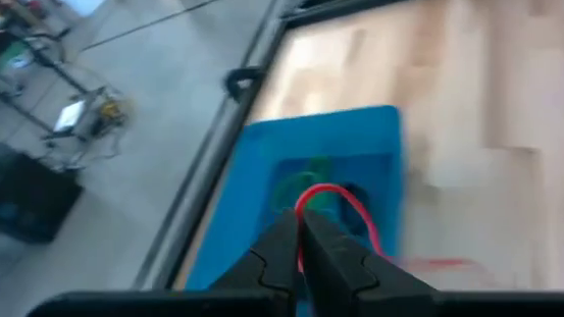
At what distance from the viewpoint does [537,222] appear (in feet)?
0.890

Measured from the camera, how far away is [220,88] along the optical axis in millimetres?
2360

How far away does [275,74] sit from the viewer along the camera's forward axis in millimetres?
566

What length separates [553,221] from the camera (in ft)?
0.876

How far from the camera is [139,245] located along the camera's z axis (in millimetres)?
1819

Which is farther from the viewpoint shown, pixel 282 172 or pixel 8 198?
pixel 8 198

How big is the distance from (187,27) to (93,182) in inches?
71.41

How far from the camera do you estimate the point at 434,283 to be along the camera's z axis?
0.918 ft

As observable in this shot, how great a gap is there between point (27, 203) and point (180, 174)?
3.615 feet

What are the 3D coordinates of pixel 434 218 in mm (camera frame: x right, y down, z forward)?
(142, 56, 310)

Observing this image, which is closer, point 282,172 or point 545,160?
point 545,160

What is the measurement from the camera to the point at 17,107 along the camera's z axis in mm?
2912

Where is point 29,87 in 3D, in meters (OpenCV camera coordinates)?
(-2.806, -0.792, 3.532)

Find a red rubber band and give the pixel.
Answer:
(324, 188)

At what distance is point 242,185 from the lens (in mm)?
389

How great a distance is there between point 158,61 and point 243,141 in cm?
312.1

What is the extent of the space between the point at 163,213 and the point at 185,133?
0.615 m

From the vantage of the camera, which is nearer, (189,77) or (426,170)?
(426,170)
